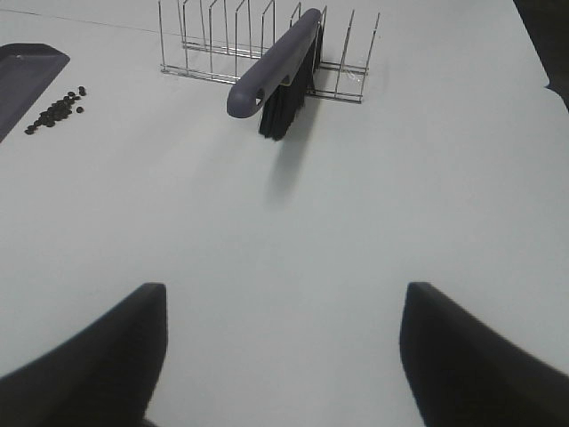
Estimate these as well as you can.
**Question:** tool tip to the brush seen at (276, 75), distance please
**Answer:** 36.4 centimetres

